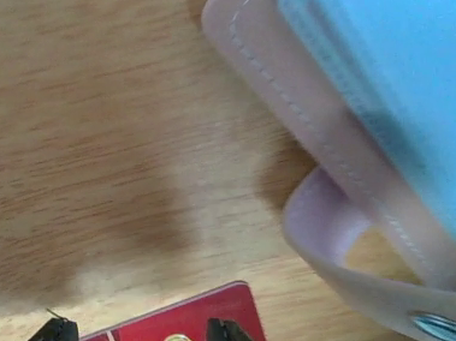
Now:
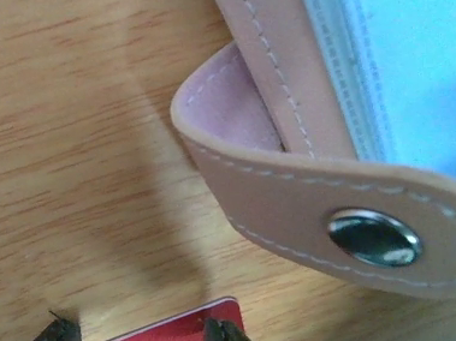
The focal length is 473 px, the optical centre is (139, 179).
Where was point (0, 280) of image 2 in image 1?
[64, 272]
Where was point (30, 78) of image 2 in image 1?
[106, 109]
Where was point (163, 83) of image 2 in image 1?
[212, 118]
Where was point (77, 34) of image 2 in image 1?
[146, 76]
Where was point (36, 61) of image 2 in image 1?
[112, 96]
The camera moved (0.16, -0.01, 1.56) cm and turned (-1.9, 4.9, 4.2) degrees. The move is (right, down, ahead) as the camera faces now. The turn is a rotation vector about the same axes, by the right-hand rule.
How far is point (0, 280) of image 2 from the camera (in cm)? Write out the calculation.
In image 1: (64, 272)
Lens distortion: small
Without the rotation = (64, 272) rotated by (1.9, -4.9, -4.2) degrees = (29, 264)
Parallax in x = 29 − 0 = 29 px
Pixels from centre = 29 − 139 = -110 px
Depth = (focal length × move right − pixels from centre × move ahead) ÷ parallax = (473 × 0.16 − (-110) × 1.56) ÷ 29 = (75.68 − (-171.6)) ÷ 29 = 247.28 ÷ 29 = 8.5 cm
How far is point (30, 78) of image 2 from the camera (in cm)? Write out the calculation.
In image 1: (106, 109)
Lens distortion: small
Without the rotation = (106, 109) rotated by (1.9, -4.9, -4.2) degrees = (59, 96)
Parallax in x = 59 − 30 = 29 px
Pixels from centre = 59 − 139 = -80 px
Depth = (focal length × move right − pixels from centre × move ahead) ÷ parallax = (473 × 0.16 − (-80) × 1.56) ÷ 29 = (75.68 − (-124.8)) ÷ 29 = 200.48 ÷ 29 = 6.9 cm
